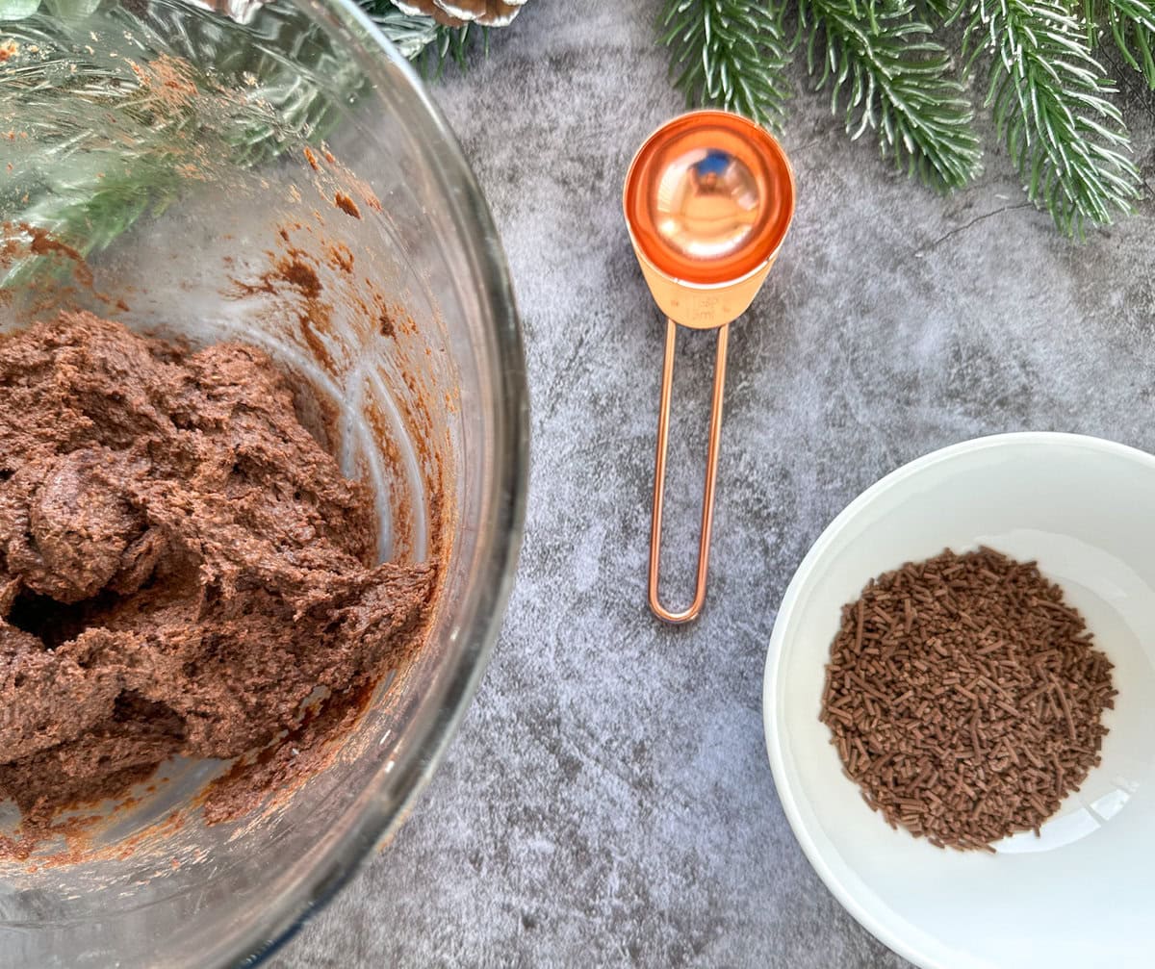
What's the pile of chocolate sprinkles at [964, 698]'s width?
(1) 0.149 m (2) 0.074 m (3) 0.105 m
2

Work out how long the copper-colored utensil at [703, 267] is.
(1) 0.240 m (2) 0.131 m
2

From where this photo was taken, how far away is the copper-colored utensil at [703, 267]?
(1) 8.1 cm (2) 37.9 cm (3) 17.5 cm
2

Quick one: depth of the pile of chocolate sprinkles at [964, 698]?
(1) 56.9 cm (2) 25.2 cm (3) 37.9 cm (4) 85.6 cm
3

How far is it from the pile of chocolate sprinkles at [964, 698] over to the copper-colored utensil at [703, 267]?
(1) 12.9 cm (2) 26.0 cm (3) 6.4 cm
1

